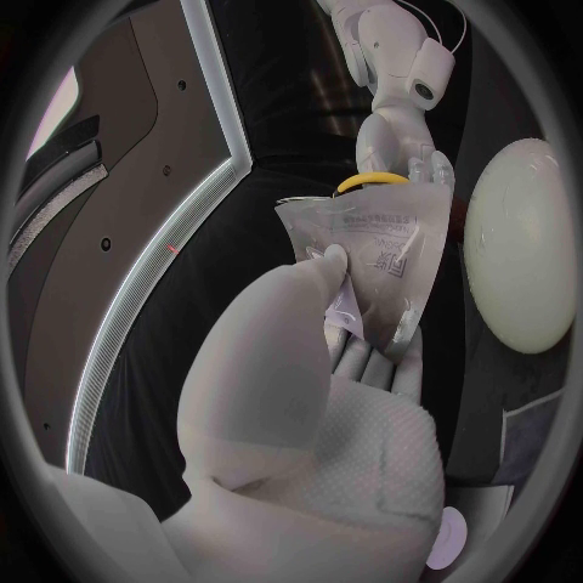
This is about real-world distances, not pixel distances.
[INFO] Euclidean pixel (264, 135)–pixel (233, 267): 41.1 inches
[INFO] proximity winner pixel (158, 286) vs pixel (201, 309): pixel (201, 309)
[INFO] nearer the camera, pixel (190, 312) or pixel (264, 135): pixel (190, 312)
